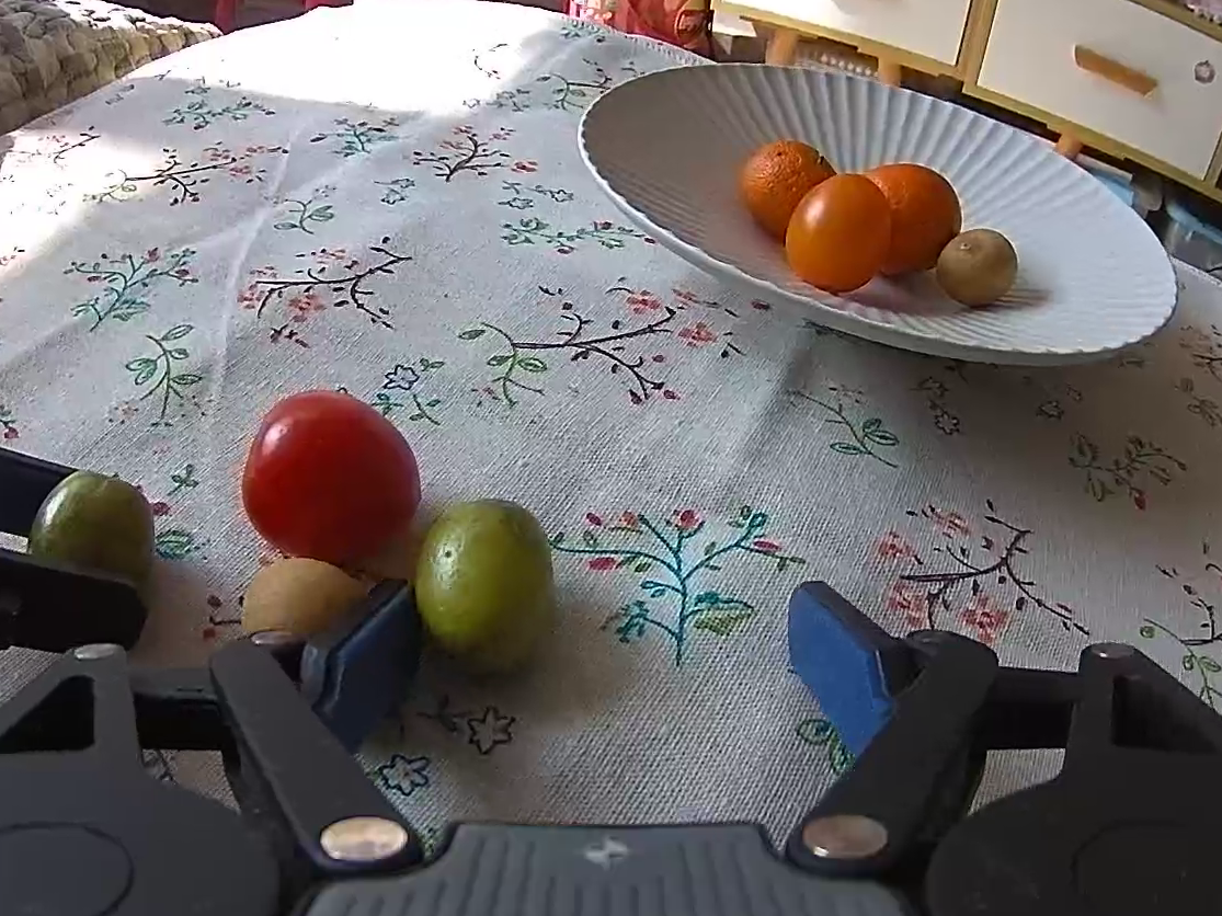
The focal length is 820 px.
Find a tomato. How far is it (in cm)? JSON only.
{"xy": [329, 478], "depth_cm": 15.2}
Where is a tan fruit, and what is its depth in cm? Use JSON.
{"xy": [300, 599], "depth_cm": 12.4}
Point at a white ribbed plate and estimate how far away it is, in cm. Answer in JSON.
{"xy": [695, 139], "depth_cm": 29.2}
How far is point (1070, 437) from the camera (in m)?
0.223
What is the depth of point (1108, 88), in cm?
87.2
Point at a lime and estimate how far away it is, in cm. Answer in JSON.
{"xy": [484, 583], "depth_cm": 13.6}
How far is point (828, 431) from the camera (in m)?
0.208
